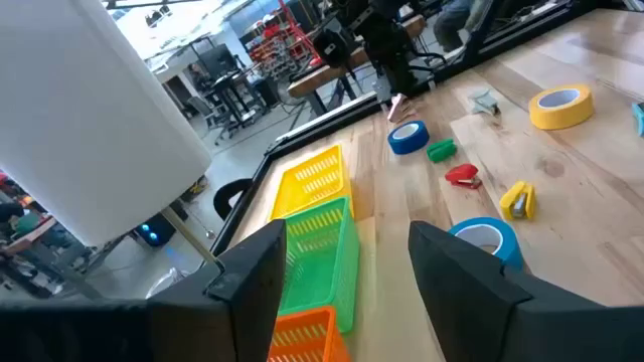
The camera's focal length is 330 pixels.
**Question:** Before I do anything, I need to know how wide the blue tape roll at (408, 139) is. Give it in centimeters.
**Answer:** 6.0 cm

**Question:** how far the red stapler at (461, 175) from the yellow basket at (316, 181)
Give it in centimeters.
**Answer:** 24.6 cm

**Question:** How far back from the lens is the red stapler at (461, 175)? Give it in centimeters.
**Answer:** 37.1 cm

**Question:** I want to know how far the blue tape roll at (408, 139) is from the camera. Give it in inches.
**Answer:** 19.7 in

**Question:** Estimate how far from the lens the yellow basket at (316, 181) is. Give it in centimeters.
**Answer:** 54.9 cm

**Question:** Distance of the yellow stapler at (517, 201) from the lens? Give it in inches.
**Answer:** 11.9 in

